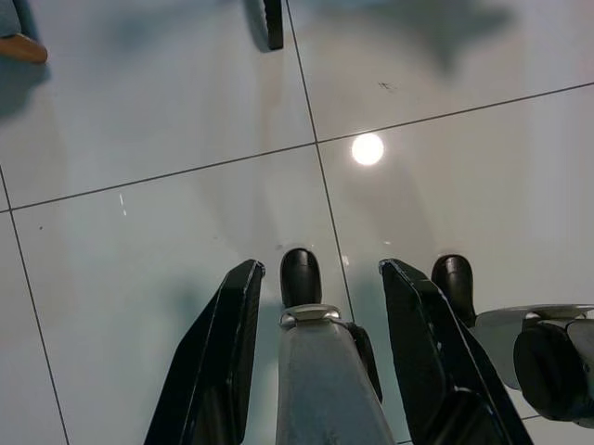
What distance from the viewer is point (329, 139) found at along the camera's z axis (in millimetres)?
650

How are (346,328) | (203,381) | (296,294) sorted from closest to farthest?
(203,381)
(346,328)
(296,294)

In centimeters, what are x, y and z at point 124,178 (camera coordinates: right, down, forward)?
(-29.8, -6.8, 64.3)

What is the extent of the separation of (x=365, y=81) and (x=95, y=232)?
1.785ft

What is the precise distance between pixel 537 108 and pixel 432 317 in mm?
744

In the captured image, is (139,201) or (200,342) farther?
(139,201)

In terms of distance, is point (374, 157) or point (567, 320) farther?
point (374, 157)

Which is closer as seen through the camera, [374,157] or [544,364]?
[544,364]

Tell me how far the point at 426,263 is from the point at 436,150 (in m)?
0.20

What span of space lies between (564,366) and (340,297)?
0.37 metres

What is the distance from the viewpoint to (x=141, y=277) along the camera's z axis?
65.7 cm

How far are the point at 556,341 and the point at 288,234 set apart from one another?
419 mm

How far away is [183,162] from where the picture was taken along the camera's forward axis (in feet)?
2.11

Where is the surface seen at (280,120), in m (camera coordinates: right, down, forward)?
(-0.029, -0.168, 0.642)

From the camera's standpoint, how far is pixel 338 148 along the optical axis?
65.3 centimetres

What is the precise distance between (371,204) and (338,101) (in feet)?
0.62

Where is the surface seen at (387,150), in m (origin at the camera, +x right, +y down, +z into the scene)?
(0.159, -0.119, 0.659)

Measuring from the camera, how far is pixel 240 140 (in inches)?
25.29

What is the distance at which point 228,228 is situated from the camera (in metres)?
0.66

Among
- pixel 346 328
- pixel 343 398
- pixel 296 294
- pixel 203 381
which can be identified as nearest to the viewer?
pixel 203 381

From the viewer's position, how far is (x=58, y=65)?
634 millimetres

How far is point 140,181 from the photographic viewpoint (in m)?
0.64

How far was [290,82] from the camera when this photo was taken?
2.094ft
